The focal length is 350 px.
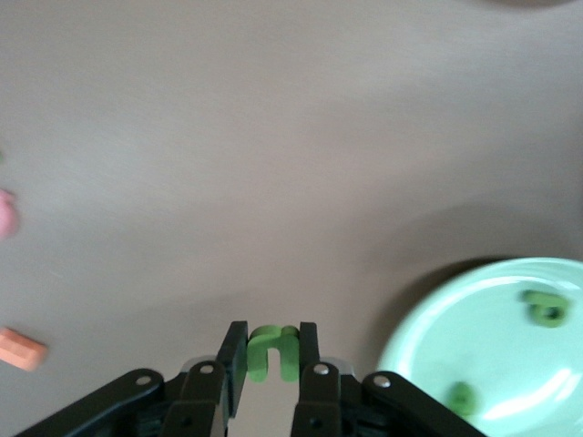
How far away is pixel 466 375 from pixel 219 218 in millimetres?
223

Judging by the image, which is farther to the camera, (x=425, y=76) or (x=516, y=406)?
(x=516, y=406)

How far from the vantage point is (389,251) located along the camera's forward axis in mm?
251

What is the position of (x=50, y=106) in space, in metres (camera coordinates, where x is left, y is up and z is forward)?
(0.158, 0.075, 0.226)

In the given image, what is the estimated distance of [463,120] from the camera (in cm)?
22.9

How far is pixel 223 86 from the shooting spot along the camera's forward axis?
0.733ft

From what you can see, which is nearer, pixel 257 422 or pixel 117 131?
pixel 117 131

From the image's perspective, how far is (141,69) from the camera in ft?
0.725

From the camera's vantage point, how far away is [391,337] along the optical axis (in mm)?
267

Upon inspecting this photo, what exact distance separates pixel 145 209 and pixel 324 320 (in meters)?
0.151

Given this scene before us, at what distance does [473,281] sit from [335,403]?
18.4cm

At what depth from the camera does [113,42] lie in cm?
21.7

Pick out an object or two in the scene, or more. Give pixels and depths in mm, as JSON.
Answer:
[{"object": "green letter", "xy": [258, 350], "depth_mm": 150}]

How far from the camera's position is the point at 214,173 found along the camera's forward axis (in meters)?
0.237

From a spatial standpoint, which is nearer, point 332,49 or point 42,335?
point 332,49

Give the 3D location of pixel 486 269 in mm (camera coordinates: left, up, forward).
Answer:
(-124, -30, 225)

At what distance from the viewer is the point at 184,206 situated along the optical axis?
242mm

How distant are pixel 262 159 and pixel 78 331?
0.191 meters
